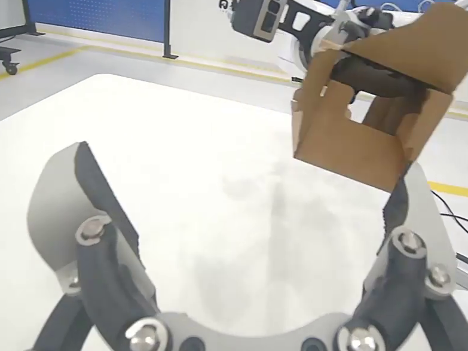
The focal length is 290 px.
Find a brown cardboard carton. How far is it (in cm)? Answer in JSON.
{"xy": [434, 49], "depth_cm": 14.3}
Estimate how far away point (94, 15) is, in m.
2.916
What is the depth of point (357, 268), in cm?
32.6
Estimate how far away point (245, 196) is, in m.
0.394
